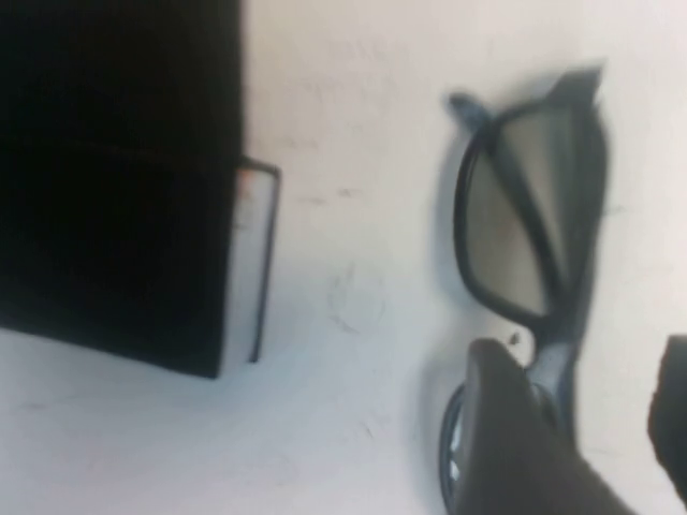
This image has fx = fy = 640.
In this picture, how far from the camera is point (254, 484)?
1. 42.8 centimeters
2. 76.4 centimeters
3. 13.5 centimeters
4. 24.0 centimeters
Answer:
4.
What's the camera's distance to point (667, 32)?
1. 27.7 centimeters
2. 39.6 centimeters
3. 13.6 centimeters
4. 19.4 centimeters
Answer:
4.
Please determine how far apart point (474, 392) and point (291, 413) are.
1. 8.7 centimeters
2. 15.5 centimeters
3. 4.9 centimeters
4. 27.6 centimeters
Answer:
2.
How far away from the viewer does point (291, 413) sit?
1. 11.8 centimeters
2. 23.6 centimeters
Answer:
2.
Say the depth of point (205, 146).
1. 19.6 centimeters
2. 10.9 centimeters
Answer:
1.
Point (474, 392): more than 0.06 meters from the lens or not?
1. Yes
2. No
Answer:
1.
